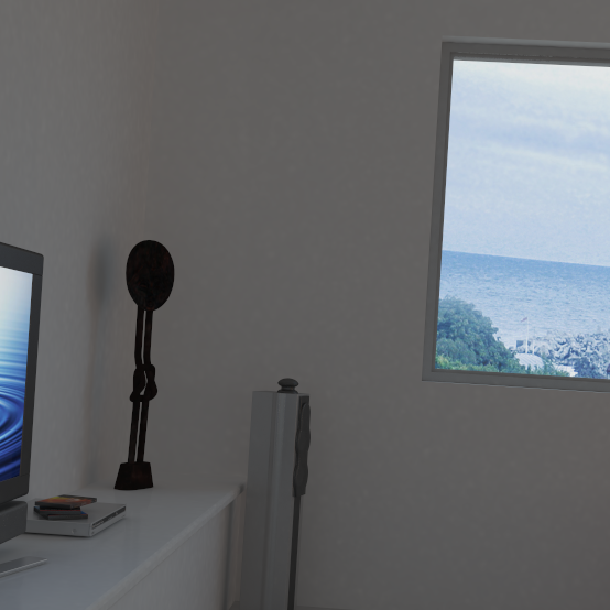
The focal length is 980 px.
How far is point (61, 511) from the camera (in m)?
3.362
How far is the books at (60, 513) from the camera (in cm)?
337.0
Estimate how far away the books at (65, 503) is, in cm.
342.0
